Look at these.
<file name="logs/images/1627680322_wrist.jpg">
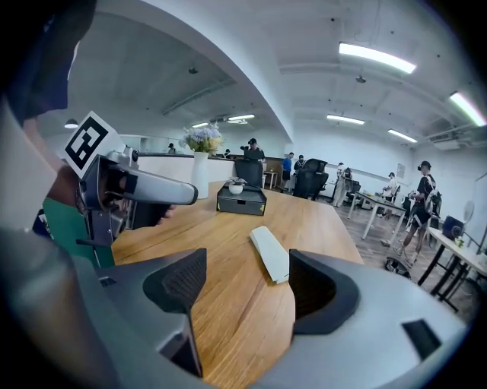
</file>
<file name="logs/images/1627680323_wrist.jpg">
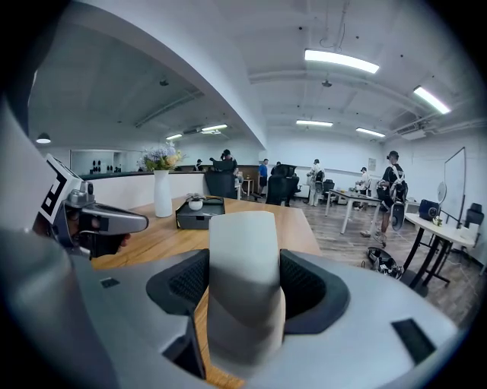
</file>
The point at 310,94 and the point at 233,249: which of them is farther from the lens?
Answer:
The point at 310,94.
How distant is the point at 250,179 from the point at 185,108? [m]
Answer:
My estimate is 3.94 metres.
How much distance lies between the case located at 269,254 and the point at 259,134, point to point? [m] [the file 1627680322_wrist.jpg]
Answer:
They're about 5.75 metres apart.
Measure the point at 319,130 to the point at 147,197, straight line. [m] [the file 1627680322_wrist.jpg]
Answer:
Close to 5.50 metres.
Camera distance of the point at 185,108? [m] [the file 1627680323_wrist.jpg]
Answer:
I'd estimate 3.30 metres.
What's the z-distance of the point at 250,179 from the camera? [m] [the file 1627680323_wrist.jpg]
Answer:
Estimated at 5.34 metres.
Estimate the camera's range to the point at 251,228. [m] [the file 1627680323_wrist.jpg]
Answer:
Approximately 0.08 metres.
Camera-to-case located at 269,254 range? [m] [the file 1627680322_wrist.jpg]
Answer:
I'd say 0.24 metres.
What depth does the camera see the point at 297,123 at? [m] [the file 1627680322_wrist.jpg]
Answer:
Around 4.20 metres.
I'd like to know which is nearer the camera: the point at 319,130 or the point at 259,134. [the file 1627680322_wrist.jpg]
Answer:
The point at 319,130 is nearer the lens.
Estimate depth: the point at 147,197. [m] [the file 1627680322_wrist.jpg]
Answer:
Close to 0.09 metres.
